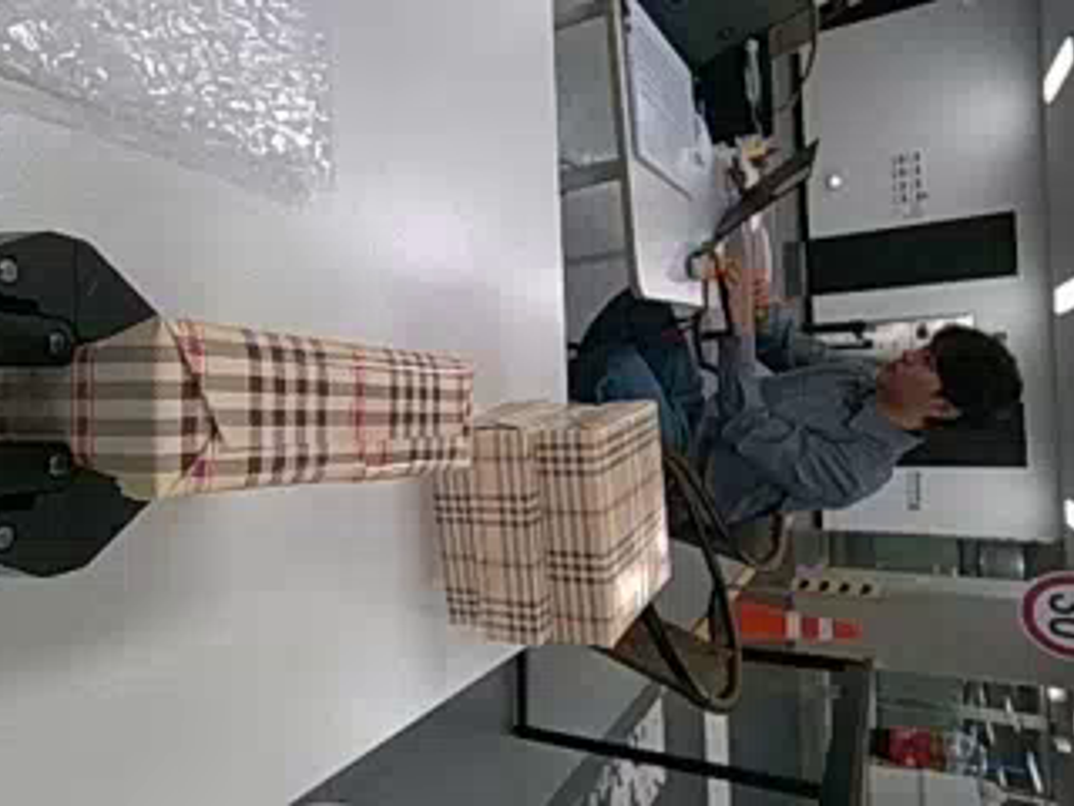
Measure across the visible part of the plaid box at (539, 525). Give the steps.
Real size ≈ 12.8 cm
Endpoints: (441, 525), (666, 525)
Apparent size = 666 − 441 = 225 px
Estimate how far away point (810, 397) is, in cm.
173.6
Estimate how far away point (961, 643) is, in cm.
639.2
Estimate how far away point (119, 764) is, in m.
0.231
